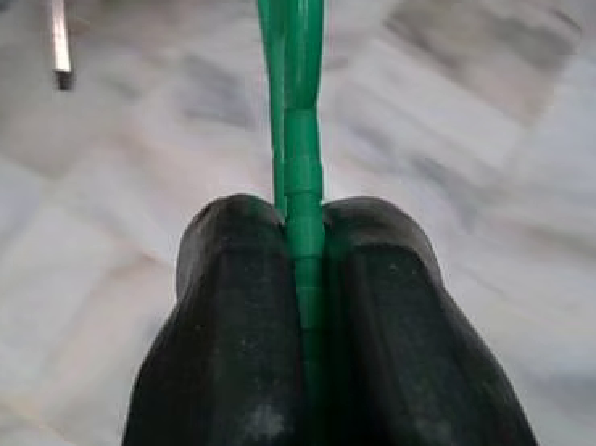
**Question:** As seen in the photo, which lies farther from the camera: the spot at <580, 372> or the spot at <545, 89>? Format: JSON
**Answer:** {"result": "spot at <545, 89>"}

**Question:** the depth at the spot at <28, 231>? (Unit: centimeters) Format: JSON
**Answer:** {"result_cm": 89.8}

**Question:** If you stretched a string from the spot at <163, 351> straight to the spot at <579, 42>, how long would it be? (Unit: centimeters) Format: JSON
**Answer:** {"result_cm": 131.0}

